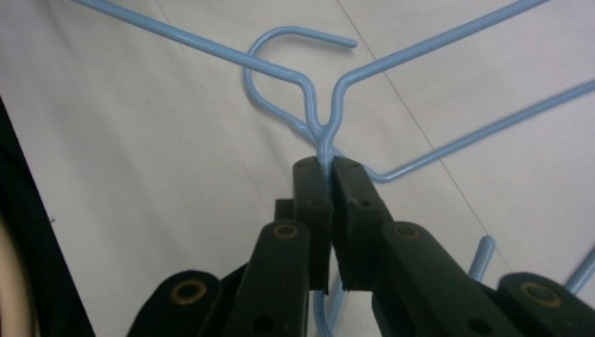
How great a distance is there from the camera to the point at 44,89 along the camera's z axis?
177 mm

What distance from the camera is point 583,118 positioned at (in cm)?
15.8

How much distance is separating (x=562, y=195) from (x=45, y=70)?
0.292m

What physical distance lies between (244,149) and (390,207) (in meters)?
0.083

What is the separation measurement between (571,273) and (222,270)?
0.173 m

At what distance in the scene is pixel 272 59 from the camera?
0.562 feet

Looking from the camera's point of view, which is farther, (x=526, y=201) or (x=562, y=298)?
(x=526, y=201)

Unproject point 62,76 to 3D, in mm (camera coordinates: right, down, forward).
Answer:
(-137, -54, 177)

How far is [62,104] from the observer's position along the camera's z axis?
6.89 inches

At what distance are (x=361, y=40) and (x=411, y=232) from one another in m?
0.133

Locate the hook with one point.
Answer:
[292,31]

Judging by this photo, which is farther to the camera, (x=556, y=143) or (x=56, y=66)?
(x=56, y=66)

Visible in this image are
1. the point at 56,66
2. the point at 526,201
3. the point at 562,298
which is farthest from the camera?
the point at 56,66

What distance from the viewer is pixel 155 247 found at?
0.162 m

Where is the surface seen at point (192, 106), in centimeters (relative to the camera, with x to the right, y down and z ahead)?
(-5.8, -3.5, 17.1)

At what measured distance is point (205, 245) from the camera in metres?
0.160

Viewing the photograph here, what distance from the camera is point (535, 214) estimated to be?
0.153m

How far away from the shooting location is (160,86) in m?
0.173
